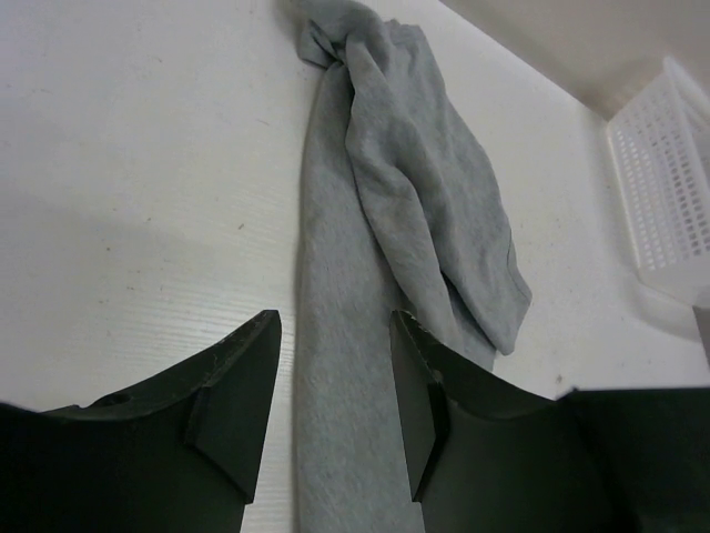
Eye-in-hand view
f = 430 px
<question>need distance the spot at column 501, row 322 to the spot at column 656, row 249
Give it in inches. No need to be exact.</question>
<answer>13 inches.</answer>
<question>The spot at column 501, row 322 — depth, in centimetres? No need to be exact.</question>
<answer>39 centimetres.</answer>
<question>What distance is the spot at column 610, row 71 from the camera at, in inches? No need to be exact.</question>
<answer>25 inches.</answer>
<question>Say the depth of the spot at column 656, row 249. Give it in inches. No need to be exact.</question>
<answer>22 inches.</answer>
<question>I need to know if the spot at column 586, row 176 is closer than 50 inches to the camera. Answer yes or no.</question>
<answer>Yes.</answer>
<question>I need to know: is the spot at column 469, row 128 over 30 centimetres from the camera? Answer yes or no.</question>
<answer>Yes.</answer>
